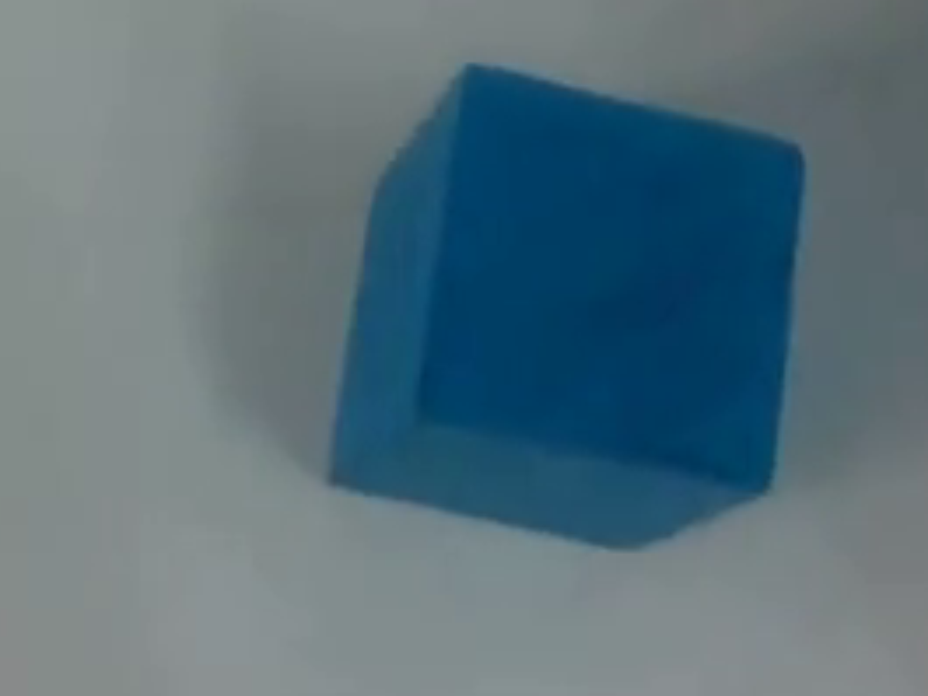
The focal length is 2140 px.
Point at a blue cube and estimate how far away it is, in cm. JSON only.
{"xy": [569, 361], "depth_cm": 27.8}
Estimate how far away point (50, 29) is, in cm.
32.9
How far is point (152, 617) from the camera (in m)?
0.309
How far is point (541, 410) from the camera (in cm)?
27.6
